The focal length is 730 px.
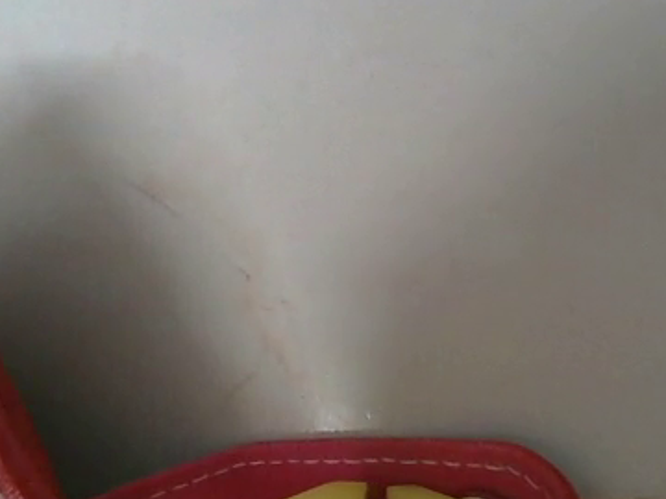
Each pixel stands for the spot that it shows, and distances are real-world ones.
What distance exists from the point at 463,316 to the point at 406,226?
0.013m

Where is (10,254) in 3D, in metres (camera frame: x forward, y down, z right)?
(0.110, 0.001, -0.048)

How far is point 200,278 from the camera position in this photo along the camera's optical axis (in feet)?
0.321

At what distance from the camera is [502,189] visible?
0.080 meters

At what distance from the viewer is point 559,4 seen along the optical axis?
0.074 meters

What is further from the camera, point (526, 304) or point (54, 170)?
point (54, 170)

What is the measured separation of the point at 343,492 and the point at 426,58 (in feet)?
0.168

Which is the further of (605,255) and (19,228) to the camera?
(19,228)

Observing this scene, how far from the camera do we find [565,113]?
2.99 inches

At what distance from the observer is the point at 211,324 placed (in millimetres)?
99

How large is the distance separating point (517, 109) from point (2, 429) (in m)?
0.069

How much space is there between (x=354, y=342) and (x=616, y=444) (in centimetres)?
3.3

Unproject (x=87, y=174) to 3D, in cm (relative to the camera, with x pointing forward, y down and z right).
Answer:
(10.2, -1.0, -3.4)

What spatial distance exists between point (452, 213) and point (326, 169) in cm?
1.6

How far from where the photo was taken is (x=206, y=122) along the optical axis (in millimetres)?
93

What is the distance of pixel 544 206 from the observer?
0.079m

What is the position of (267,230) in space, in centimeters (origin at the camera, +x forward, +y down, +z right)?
(9.3, -0.2, -0.8)

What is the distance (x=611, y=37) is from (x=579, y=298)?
0.091 feet

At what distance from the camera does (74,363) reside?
0.110m

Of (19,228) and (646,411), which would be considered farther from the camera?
(19,228)

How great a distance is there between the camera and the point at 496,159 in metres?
0.080
